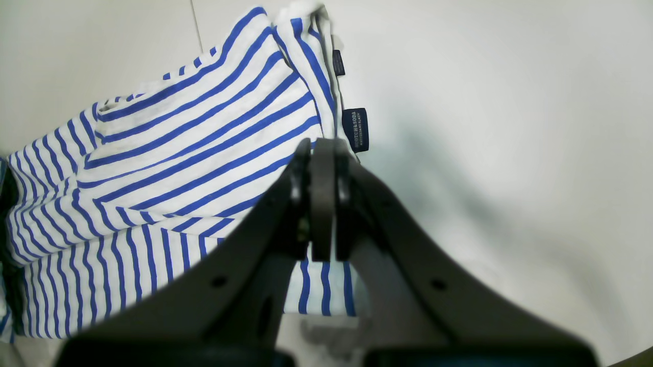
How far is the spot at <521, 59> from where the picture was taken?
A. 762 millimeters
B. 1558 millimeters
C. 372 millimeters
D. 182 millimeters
D

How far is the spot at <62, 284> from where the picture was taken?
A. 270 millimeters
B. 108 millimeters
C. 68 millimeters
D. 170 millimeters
A

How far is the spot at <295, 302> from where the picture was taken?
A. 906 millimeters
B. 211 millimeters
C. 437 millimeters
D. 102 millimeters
B

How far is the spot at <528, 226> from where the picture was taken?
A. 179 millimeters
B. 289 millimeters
A

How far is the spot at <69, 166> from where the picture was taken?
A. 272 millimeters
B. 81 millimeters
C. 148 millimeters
A

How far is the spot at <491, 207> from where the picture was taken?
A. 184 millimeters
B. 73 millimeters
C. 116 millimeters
A

